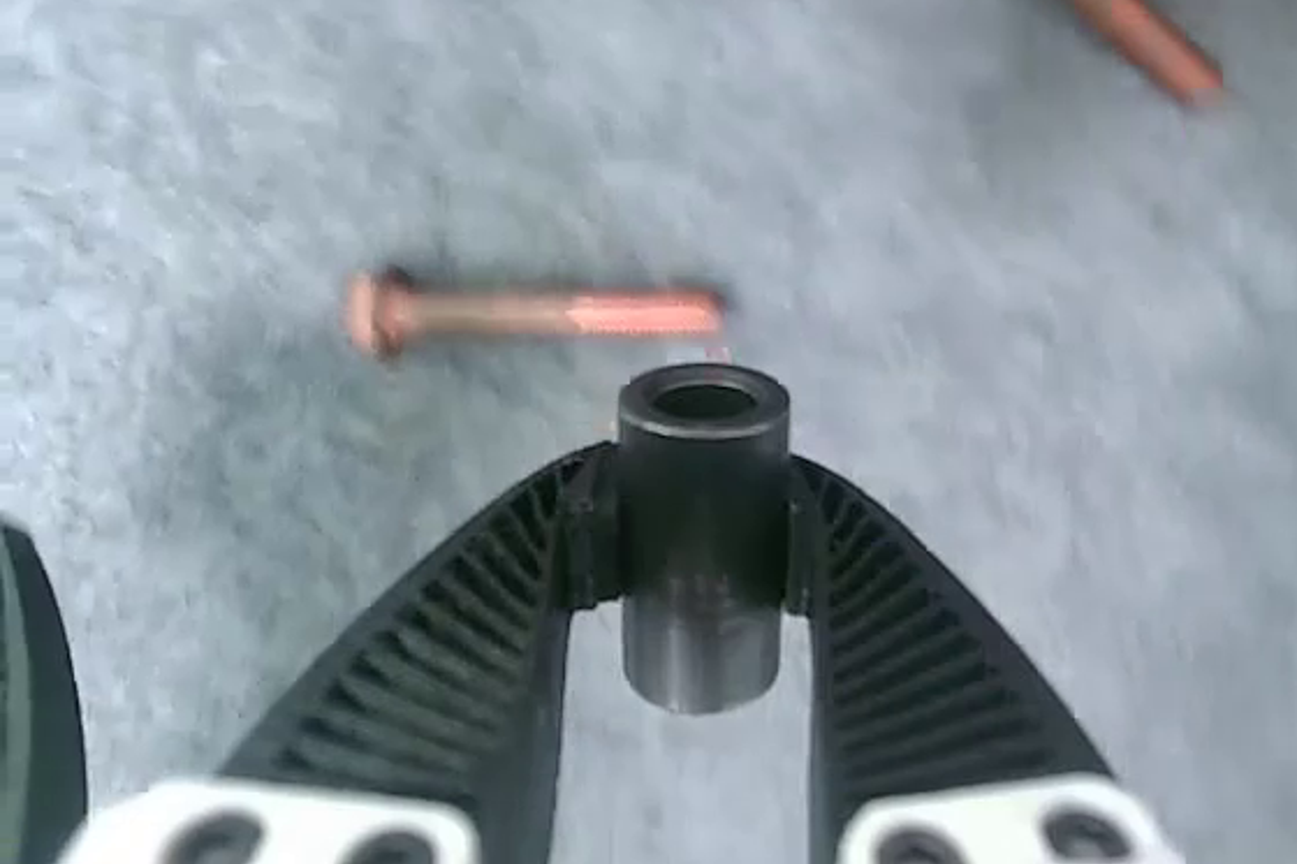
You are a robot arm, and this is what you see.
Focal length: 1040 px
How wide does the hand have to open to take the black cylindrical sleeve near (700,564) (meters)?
0.019 meters
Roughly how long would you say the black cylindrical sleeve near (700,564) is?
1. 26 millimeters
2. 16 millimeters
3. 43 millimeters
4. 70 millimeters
3
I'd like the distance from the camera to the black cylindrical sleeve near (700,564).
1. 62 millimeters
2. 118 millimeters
2
